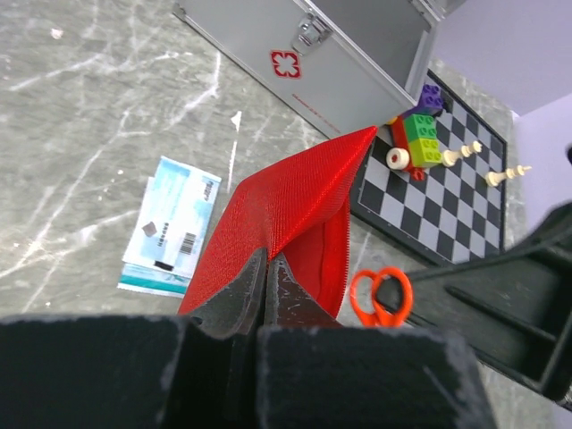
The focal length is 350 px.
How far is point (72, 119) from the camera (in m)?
0.296
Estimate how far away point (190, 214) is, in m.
0.322
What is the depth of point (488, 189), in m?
0.579
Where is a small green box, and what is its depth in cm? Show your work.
Pixel: (420, 125)
Edges: (406, 128), (435, 125)
Size in pixels = sqrt((435 - 406)^2 + (128 - 125)^2) = 29 px
Real size: about 3.8 cm
Depth = focal length * real size / size in pixels = 350 * 3.8 / 29 = 45.9 cm
